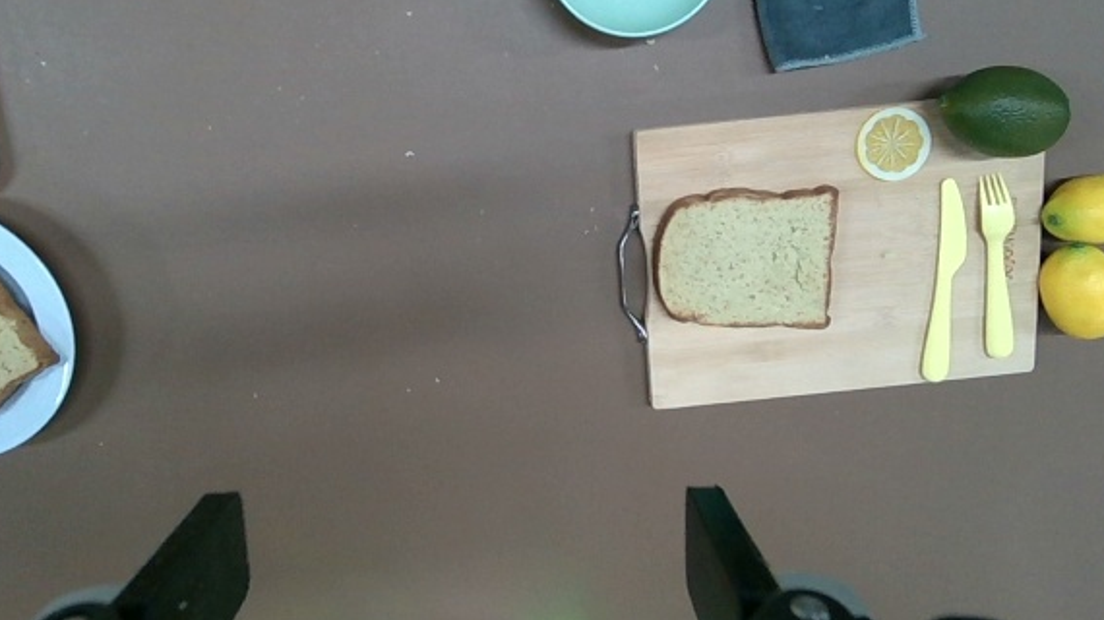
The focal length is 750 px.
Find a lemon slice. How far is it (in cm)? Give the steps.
Position in the image: (893, 138)
Edge pixels: (893, 107), (893, 181)
Size in pixels = 181 - 107 = 74 px
Physical size ≈ 5.8 cm
Depth = focal length · physical size / size in pixels = 750 · 5.8 / 74 = 58.8 cm
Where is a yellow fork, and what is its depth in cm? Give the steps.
Position in the image: (998, 216)
Edge pixels: (995, 175), (1002, 357)
Size in pixels = √((1002 - 995)² + (357 - 175)²) = 182 px
Physical size ≈ 15.5 cm
Depth = focal length · physical size / size in pixels = 750 · 15.5 / 182 = 63.9 cm
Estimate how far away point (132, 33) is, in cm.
58.1
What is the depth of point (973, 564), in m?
0.681
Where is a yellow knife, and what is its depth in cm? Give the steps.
Position in the image: (936, 351)
Edge pixels: (936, 381), (956, 186)
Size in pixels = √((956 - 936)² + (381 - 186)²) = 196 px
Physical size ≈ 16.6 cm
Depth = focal length · physical size / size in pixels = 750 · 16.6 / 196 = 63.5 cm
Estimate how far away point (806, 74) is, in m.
0.593
